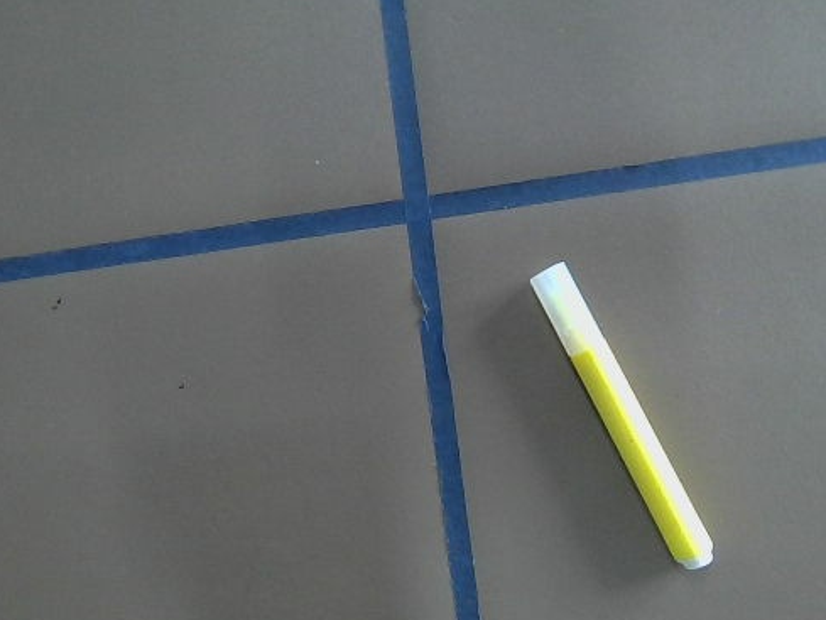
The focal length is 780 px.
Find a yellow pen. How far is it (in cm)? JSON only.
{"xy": [668, 502], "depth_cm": 30.9}
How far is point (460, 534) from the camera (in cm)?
32.5
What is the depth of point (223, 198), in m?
0.328
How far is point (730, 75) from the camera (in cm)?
31.1
